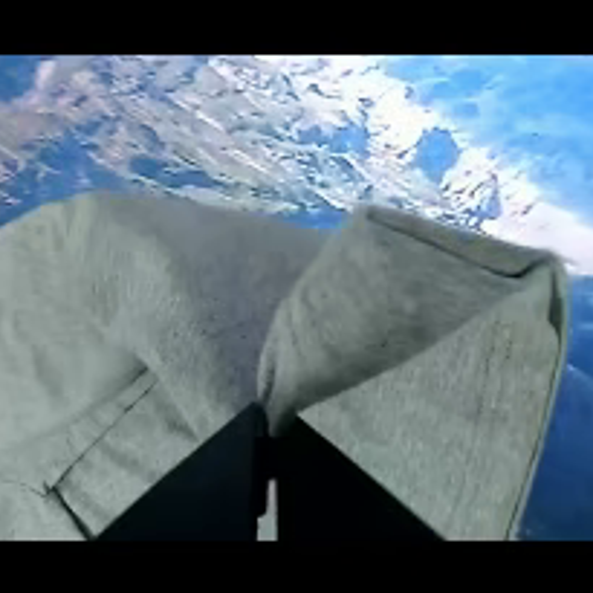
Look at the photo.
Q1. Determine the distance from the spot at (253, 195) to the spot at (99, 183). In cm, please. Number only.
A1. 9.3

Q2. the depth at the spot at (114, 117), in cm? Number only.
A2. 34.4

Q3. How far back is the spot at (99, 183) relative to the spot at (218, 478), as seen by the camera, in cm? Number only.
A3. 21.7

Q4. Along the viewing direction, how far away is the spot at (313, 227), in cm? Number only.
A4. 31.4

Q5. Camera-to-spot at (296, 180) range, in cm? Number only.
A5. 31.2

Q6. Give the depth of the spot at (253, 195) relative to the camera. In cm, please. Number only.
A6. 32.3

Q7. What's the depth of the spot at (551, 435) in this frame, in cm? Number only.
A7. 29.1

